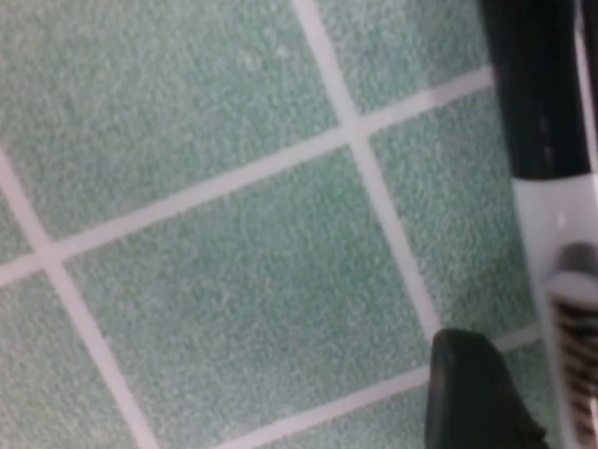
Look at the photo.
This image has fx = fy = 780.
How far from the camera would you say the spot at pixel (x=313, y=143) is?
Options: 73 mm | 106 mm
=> 106 mm
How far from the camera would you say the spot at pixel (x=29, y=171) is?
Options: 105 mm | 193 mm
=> 105 mm
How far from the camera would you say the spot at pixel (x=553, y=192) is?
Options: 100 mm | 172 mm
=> 100 mm
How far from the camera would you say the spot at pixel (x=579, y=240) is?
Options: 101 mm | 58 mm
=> 101 mm
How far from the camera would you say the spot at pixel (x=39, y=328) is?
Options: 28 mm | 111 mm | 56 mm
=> 111 mm
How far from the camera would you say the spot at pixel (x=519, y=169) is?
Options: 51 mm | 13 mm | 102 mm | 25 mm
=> 102 mm
